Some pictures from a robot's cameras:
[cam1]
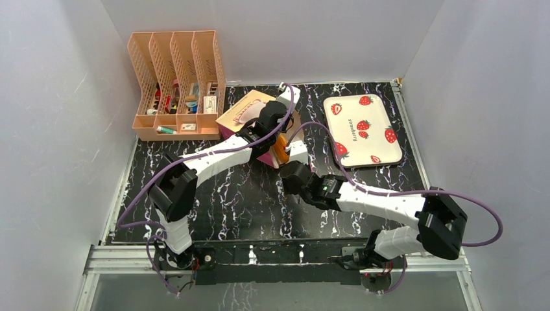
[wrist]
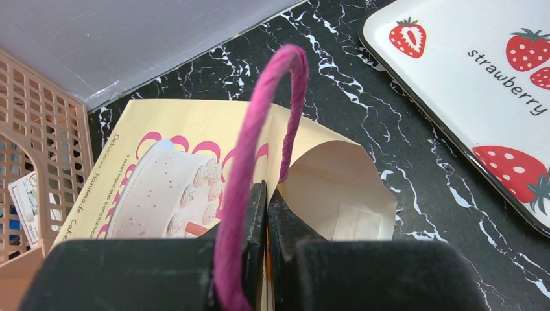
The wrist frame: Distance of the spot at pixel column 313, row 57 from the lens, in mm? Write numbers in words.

four hundred four millimetres

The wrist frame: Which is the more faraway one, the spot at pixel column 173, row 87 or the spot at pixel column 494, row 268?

the spot at pixel column 173, row 87

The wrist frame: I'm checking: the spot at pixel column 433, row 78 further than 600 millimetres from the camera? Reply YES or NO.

NO

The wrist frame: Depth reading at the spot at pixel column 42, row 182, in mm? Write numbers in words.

three hundred twenty-three millimetres

